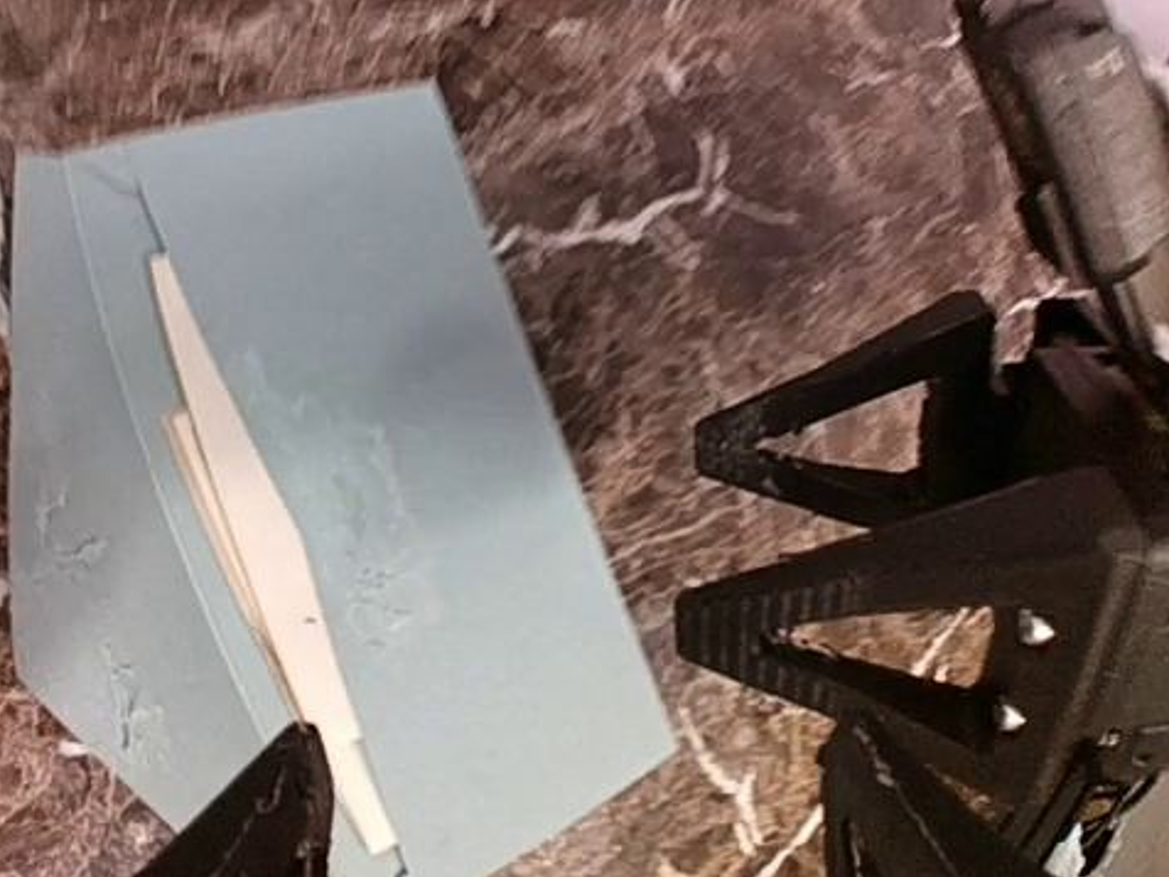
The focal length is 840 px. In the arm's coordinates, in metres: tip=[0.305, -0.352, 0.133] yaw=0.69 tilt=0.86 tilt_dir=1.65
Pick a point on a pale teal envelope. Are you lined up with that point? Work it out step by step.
Pale teal envelope: pixel (318, 227)
Going straight down, the gripper lands at: (306, 642)
Error right in the picture ≈ 0.000 m
Error up in the picture ≈ 0.107 m
Picture right, in the arm's axes = (cos(yaw), sin(yaw)) = (cos(0.69), sin(0.69)) = (0.771, 0.637)
Picture up, in the arm's axes = (-sin(yaw), cos(yaw)) = (-0.637, 0.771)
Move = error right × picture right + error up × picture up = 0.000 × (0.771, 0.637) + 0.107 × (-0.637, 0.771) = (-0.068, 0.082) m
New position = tip + move = (0.305, -0.352) + (-0.068, 0.082) = (0.237, -0.270) m
Length of the move = √((-0.068)² + 0.082²) = 0.107 m
Lined up (within 0.02 m)? 0.107 ≥ 0.02, so no
